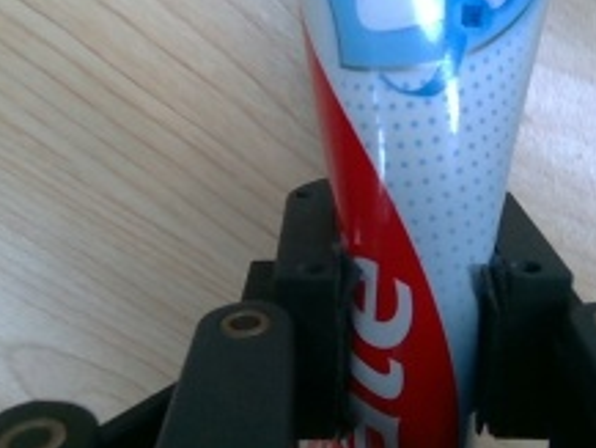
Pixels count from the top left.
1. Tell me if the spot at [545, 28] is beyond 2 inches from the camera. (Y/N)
Y.
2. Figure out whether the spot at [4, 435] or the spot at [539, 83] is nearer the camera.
The closer one is the spot at [4, 435].
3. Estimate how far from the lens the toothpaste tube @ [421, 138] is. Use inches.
It's 2.8 inches away.
